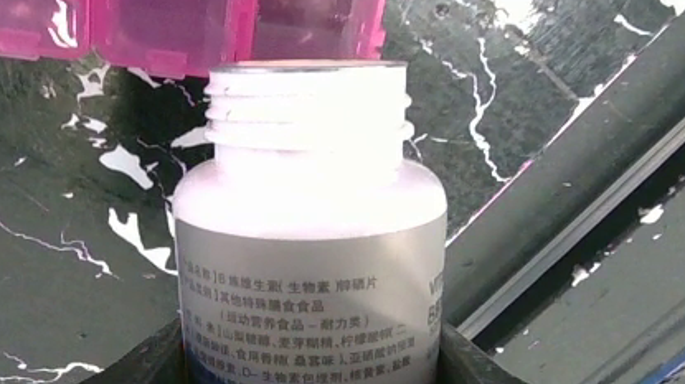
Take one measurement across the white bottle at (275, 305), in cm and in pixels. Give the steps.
True size ~ 4.6 cm
Opposite edges: (182, 305), (439, 305)
Size in pixels = 439 - 182 = 257 px
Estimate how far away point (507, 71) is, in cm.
16.3
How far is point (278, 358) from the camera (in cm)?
10.4
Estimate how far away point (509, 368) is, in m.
0.221
